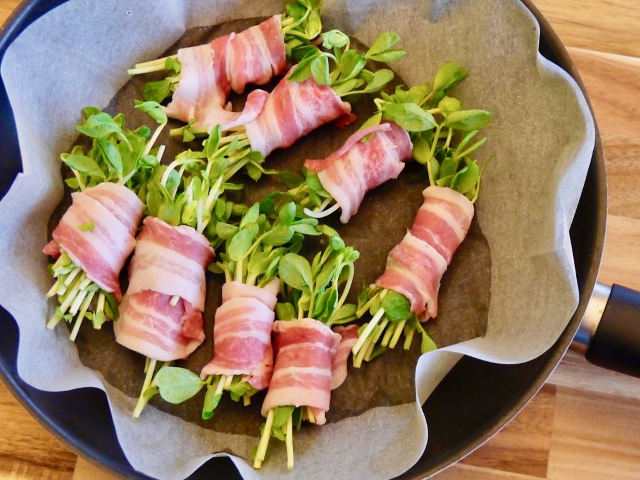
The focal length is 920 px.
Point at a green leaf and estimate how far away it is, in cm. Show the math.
Location: (409, 116)
Edge pixels: (382, 108), (435, 125)
Size in pixels = √((435 - 382)² + (125 - 108)²) = 56 px
Actual size ≈ 2.6 cm
Depth = focal length × actual size / size in pixels = 920 × 2.6 / 56 = 42.7 cm
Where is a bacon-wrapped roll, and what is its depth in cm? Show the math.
Location: (165, 292)
Edge pixels: (155, 359), (175, 227)
Size in pixels = √((175 - 155)² + (359 - 227)²) = 134 px
Actual size ≈ 6.2 cm
Depth = focal length × actual size / size in pixels = 920 × 6.2 / 134 = 42.6 cm
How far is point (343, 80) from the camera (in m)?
0.453
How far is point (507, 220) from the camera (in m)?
0.436
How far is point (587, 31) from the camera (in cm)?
47.7
